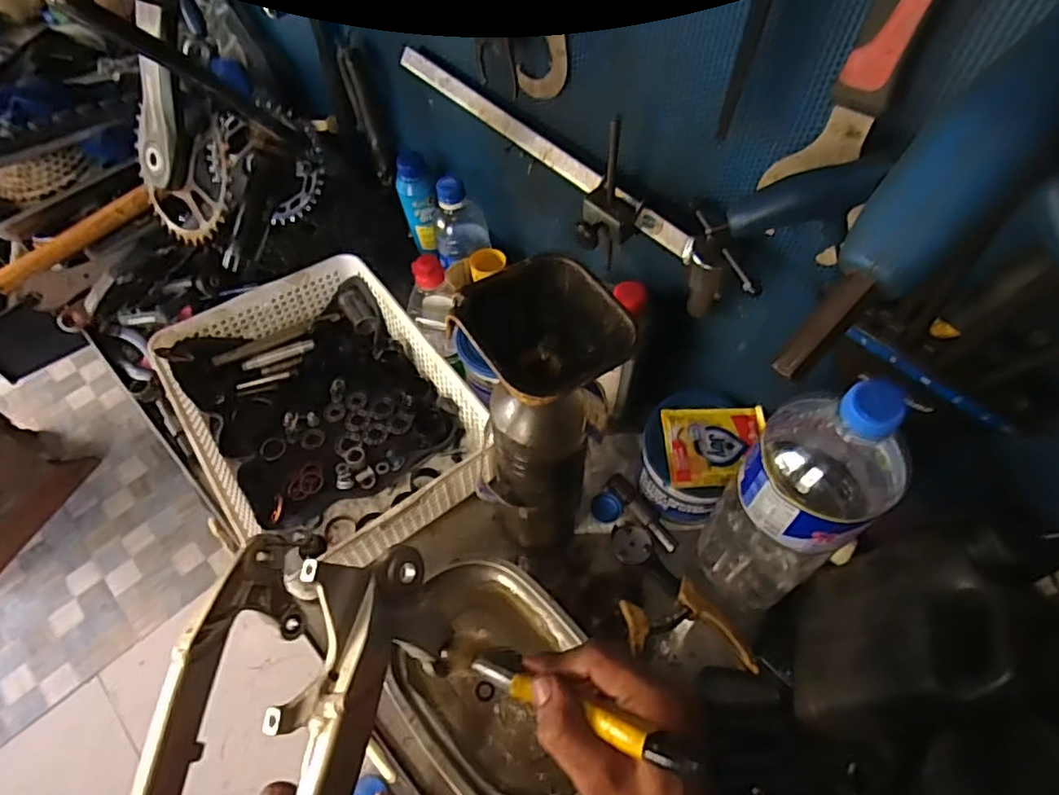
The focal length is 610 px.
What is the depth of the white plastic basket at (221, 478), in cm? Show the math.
Edge pixels: (207, 485), (459, 374)
True size: about 29.2 cm
Apparent size = sqrt((459 - 207)^2 + (485 - 374)^2) = 275 px
Depth = focal length * true size / apparent size = 610 * 29.2 / 275 = 64.8 cm
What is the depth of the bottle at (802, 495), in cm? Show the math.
Edge pixels: (700, 571), (905, 397)
True size: about 20.6 cm
Apparent size = sqrt((905 - 700)^2 + (571 - 397)^2) = 269 px
Depth = focal length * true size / apparent size = 610 * 20.6 / 269 = 46.7 cm
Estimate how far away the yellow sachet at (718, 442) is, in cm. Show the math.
Edge pixels: (660, 424), (765, 424)
True size: about 9.6 cm
Apparent size = 765 - 660 = 105 px
Depth = focal length * true size / apparent size = 610 * 9.6 / 105 = 55.8 cm
